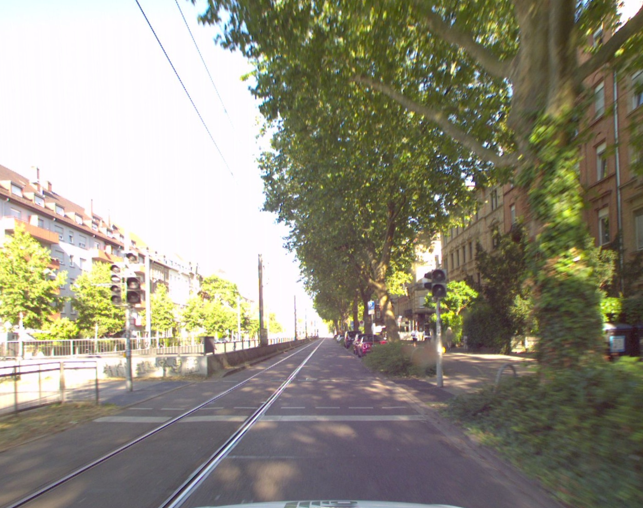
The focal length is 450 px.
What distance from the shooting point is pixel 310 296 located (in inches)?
2897

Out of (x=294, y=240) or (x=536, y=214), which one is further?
(x=294, y=240)

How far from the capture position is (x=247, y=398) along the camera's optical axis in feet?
30.8

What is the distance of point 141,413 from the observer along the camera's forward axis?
7599mm

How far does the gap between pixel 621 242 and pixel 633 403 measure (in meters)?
23.7

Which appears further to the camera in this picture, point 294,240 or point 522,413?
point 294,240

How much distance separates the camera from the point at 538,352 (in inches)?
256

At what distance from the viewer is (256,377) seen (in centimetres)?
1492

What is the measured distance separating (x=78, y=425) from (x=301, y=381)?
25.0 feet

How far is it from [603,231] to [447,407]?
2373 centimetres

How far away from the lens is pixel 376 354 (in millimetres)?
16853

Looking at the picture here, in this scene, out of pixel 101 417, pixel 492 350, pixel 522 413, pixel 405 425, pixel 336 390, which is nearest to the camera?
pixel 522 413

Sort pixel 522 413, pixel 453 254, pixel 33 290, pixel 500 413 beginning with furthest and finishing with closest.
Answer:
pixel 453 254
pixel 33 290
pixel 500 413
pixel 522 413

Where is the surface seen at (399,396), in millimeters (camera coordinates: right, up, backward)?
(1763, -3172, -9789)

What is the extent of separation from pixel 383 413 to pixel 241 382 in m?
6.86

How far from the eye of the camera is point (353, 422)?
6675 millimetres

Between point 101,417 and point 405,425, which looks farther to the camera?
point 101,417

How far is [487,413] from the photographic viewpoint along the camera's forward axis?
5985mm

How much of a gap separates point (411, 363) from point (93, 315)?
36.7 metres

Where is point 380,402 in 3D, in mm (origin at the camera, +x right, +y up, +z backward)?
(1224, -3060, -9013)

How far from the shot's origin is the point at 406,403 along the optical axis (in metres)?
8.59

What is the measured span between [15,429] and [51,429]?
46 cm

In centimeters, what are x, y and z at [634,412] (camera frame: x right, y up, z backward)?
(278, -138, -384)
